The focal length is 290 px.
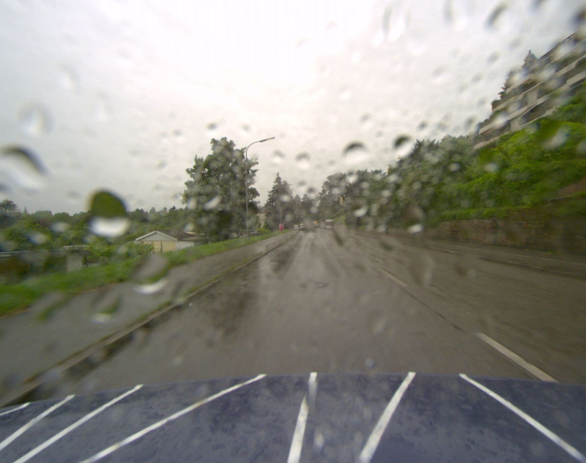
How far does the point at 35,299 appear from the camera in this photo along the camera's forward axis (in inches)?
234

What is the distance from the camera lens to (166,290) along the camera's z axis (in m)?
7.55

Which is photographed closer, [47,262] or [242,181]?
[47,262]

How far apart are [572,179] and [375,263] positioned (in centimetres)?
945

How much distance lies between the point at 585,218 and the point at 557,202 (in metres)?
1.96

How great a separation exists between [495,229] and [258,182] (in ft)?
90.9

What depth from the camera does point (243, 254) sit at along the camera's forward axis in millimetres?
15860

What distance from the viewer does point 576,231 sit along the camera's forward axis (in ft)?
32.1

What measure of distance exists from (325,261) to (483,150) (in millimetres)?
21795

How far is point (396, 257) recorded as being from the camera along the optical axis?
13.2 meters

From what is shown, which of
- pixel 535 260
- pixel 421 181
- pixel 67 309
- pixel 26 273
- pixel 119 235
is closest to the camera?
pixel 67 309

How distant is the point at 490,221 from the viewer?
15021 mm

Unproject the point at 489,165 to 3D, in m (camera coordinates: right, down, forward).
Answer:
(12.59, -4.20, 17.58)

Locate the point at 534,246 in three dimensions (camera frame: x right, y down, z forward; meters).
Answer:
(10.36, 0.63, 11.67)

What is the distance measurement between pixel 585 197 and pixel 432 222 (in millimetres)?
12317

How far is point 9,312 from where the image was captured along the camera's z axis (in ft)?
17.5

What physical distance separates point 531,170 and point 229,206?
2778 cm

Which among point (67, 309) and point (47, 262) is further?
point (47, 262)

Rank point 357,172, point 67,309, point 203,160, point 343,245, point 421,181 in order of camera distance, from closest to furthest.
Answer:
point 67,309 → point 343,245 → point 421,181 → point 203,160 → point 357,172

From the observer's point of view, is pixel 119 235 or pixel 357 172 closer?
pixel 119 235

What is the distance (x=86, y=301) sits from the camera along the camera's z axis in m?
6.59

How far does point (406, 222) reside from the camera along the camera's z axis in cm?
2870

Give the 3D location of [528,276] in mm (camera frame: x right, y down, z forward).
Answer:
(6751, 1280, 7823)
